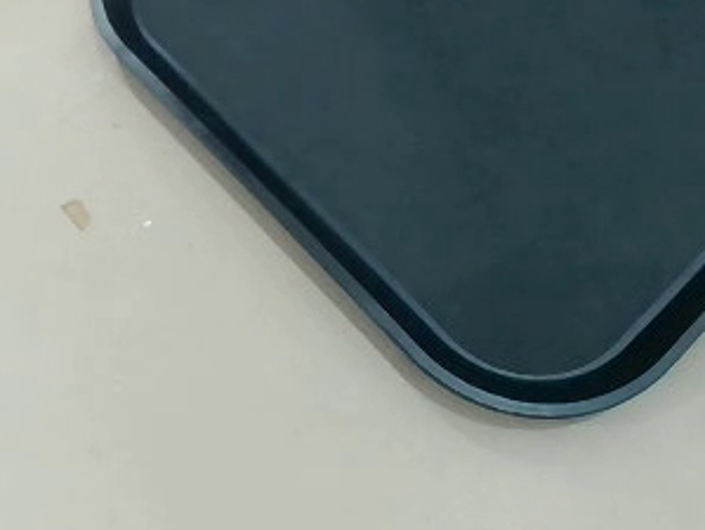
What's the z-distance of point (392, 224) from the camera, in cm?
28.0 cm
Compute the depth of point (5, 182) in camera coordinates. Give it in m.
0.286 m
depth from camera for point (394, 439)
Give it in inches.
10.2 in
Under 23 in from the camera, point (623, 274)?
yes
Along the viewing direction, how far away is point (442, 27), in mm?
306 mm
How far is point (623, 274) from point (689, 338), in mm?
31 mm
